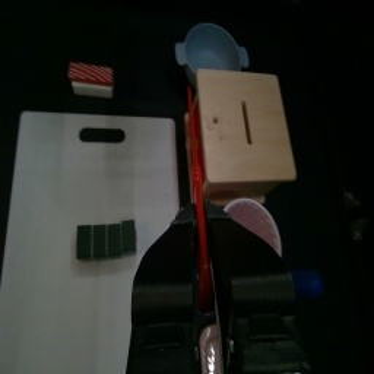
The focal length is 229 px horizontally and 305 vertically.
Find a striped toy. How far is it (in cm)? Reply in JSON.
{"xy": [91, 72], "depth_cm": 41.1}
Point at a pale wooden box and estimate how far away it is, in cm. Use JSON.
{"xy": [247, 132], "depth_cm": 37.5}
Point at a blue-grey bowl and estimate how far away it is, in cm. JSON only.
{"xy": [212, 44], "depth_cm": 48.7}
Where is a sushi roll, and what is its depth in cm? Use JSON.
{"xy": [105, 240], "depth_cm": 35.5}
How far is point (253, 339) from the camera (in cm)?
6.9
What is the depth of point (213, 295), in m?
0.100
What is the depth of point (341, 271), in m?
0.472
